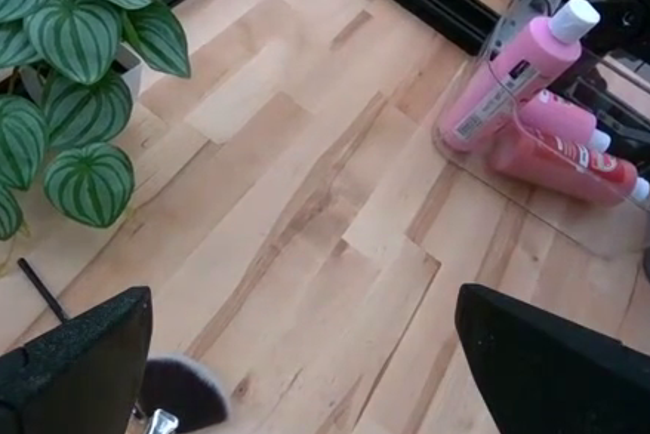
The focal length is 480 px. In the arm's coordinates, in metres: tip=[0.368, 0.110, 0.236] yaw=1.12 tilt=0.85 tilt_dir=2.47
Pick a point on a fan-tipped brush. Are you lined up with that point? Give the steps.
Fan-tipped brush: at (176, 397)
Going straight down, the gripper lands at: (189, 411)
Error right in the image: about -0.009 m
Error up in the image: about 0.009 m
Image right, in the arm's axes = (cos(yaw), sin(yaw)) = (cos(1.12), sin(1.12)) = (0.436, 0.900)
Image up, in the arm's axes = (-sin(yaw), cos(yaw)) = (-0.900, 0.436)
Move = error right * image right + error up * image up = -0.009 * (0.436, 0.900) + 0.009 * (-0.900, 0.436) = (-0.012, -0.004) m
Goal = tip + move = (0.368, 0.110) + (-0.012, -0.004) = (0.356, 0.106) m
Length of the move = sqrt((-0.012)^2 + (-0.004)^2) = 0.013 m
Lined up (within 0.02 m)? 0.013 < 0.02, so yes
